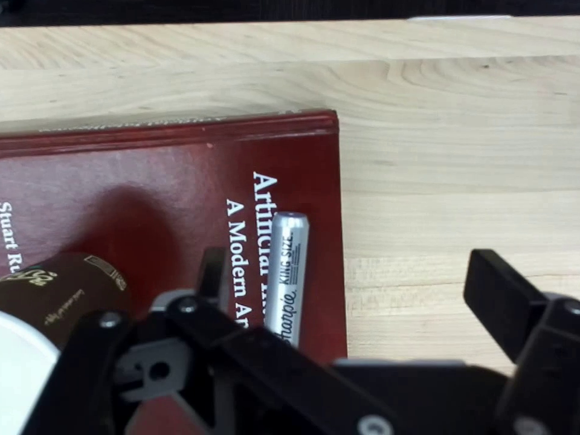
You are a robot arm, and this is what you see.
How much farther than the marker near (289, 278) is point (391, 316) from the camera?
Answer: roughly 0.071 m
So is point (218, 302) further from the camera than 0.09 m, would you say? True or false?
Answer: true
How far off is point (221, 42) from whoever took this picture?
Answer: roughly 0.269 m
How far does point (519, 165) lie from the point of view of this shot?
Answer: roughly 0.298 m
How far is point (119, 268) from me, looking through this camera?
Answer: roughly 0.254 m
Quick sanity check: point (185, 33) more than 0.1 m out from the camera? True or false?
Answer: true
